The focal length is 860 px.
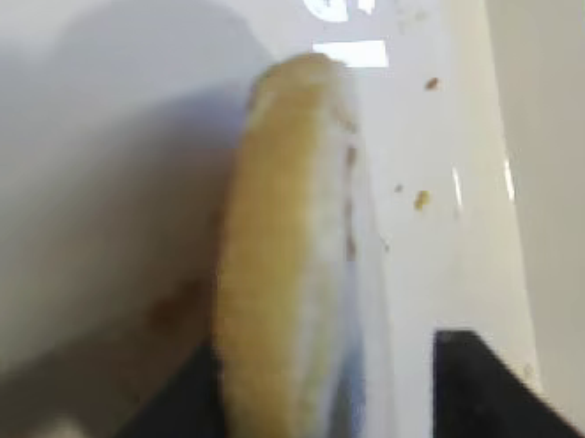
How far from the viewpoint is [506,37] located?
21.6 centimetres

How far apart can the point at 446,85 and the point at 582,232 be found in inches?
2.24

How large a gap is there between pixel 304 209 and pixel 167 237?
0.06m

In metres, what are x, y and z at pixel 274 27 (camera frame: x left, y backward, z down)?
(0.003, -0.165, -0.037)

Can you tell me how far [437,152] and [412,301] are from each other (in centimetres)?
3.6

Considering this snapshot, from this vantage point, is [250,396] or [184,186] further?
[184,186]

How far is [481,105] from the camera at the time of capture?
0.712ft

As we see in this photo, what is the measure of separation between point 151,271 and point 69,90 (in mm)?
33

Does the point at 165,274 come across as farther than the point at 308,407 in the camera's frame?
Yes

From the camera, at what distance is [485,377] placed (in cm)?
10.0

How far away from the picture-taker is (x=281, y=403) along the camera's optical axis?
9.7cm

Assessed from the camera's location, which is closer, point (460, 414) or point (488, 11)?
point (460, 414)

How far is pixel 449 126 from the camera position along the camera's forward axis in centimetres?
20.8

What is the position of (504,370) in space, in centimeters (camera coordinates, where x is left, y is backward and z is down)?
(-2.5, -10.1, 1.8)

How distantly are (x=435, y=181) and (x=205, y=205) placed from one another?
0.228 feet

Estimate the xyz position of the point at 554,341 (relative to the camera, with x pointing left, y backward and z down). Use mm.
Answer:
(-74, -241, 35)

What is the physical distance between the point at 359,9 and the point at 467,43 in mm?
41

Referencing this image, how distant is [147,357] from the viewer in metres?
0.15

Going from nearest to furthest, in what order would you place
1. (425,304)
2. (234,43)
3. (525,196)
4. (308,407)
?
(308,407)
(234,43)
(425,304)
(525,196)

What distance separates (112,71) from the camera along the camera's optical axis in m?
0.14

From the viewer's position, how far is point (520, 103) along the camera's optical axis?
0.22m

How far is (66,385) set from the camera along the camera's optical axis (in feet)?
0.46

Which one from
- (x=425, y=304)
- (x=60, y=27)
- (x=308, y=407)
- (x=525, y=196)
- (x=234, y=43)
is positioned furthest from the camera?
(x=525, y=196)
